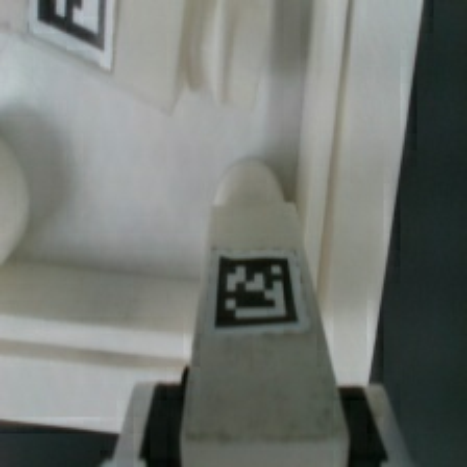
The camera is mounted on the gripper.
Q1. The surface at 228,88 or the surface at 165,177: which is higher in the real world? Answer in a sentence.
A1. It's the surface at 228,88.

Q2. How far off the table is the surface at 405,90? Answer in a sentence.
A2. Its height is 27 millimetres.

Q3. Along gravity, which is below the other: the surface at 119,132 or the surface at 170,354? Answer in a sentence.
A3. It's the surface at 119,132.

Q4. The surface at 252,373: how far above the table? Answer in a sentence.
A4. Its height is 80 millimetres.

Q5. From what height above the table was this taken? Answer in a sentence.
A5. The camera is at 136 millimetres.

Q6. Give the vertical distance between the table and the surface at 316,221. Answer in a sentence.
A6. It's 26 millimetres up.

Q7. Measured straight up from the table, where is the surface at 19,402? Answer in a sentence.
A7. It's 21 millimetres up.

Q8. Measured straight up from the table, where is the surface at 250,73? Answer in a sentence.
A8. It's 24 millimetres up.

